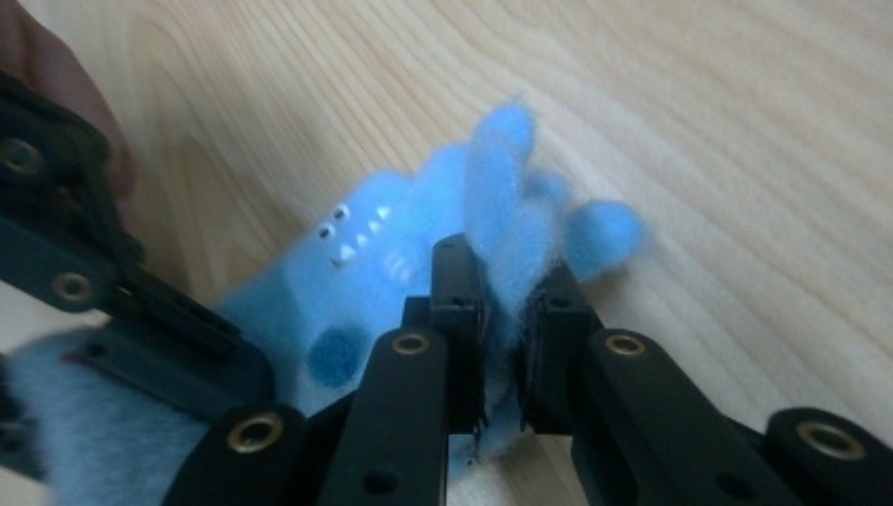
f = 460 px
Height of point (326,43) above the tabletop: 0 millimeters
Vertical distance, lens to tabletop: 123 millimeters
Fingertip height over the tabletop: 17 millimeters
